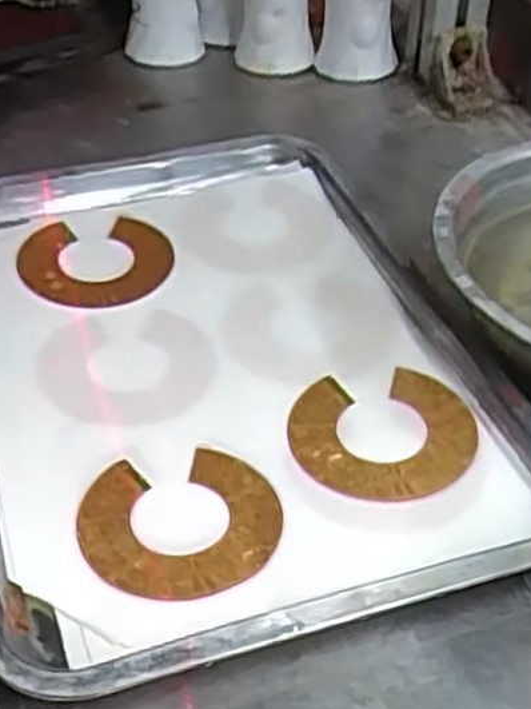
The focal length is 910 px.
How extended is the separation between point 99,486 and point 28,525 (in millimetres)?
35

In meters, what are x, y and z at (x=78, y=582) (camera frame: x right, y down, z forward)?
(-0.075, 0.091, 0.352)

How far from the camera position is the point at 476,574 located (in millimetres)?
350

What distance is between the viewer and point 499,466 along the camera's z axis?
15.76 inches

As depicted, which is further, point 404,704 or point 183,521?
point 183,521

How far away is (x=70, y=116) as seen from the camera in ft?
2.202

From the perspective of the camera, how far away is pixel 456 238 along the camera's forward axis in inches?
18.89

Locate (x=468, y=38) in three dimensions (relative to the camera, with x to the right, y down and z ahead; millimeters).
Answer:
(142, -216, 689)

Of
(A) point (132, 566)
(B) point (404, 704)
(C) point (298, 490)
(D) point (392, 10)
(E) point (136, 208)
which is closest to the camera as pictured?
(B) point (404, 704)

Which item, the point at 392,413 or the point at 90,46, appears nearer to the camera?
the point at 392,413

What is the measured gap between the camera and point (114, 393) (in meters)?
0.445

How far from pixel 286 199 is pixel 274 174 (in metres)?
0.032

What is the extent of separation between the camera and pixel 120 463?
40.1 centimetres

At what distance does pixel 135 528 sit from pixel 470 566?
137mm

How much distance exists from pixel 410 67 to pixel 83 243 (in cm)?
31.1

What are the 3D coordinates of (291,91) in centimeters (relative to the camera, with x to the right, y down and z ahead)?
(1.9, -19.0, 72.0)

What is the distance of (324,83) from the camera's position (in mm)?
713

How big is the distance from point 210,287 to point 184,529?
0.175 metres

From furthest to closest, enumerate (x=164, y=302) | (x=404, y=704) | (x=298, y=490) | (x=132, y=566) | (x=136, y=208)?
(x=136, y=208) → (x=164, y=302) → (x=298, y=490) → (x=132, y=566) → (x=404, y=704)

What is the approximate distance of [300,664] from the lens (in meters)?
0.336

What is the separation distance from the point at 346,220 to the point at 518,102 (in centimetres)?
27.5

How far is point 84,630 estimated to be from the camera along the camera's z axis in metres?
0.338

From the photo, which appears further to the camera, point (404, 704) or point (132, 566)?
point (132, 566)
